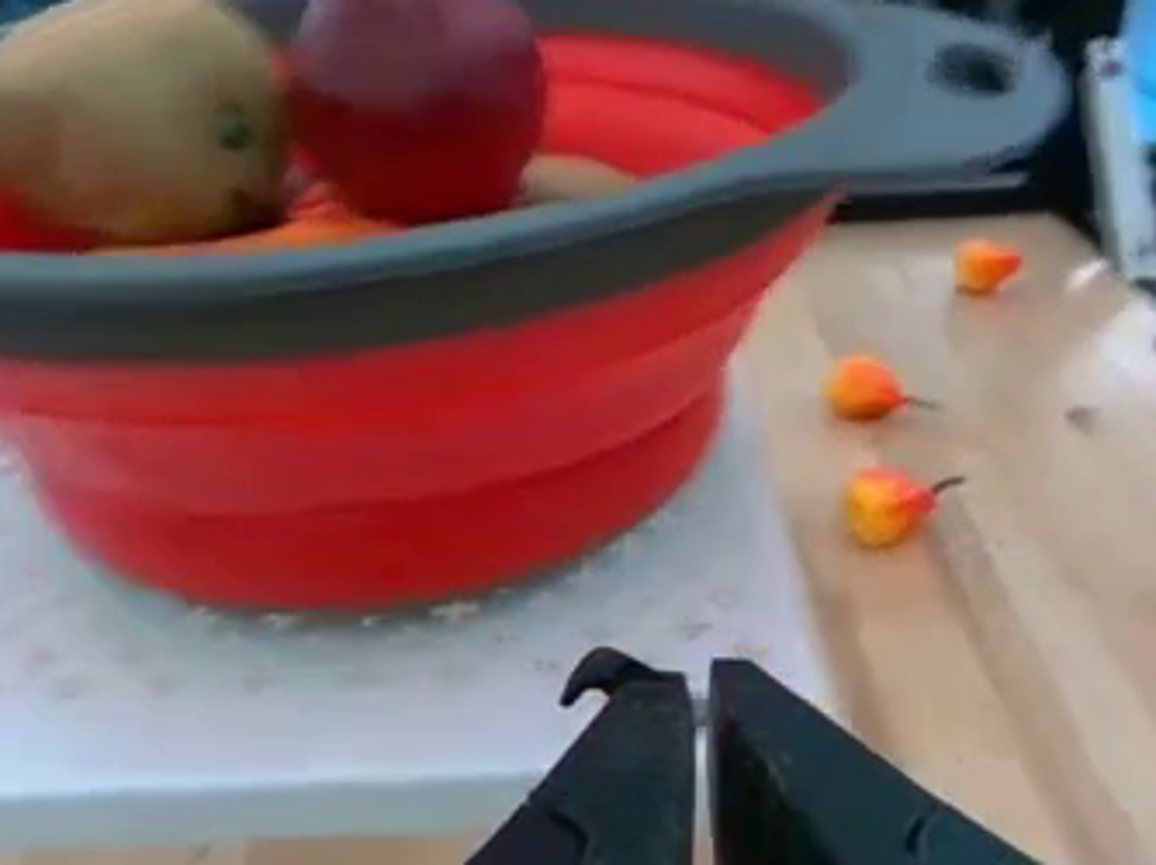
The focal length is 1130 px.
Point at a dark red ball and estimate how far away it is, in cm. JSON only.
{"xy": [410, 77], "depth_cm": 19.7}
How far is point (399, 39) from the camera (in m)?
0.196
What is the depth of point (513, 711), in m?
0.184
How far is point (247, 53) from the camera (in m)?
0.217
